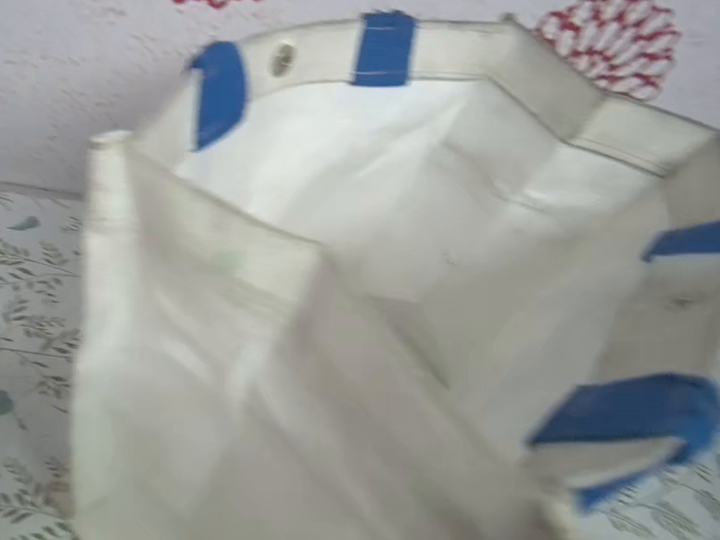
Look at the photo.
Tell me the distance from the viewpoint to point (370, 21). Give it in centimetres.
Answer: 29.2 centimetres
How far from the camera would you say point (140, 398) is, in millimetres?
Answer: 202 millimetres
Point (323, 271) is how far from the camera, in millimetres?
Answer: 144 millimetres
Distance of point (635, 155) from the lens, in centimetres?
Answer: 34.8 centimetres
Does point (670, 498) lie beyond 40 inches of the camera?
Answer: No
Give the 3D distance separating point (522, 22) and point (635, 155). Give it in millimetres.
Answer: 199 millimetres
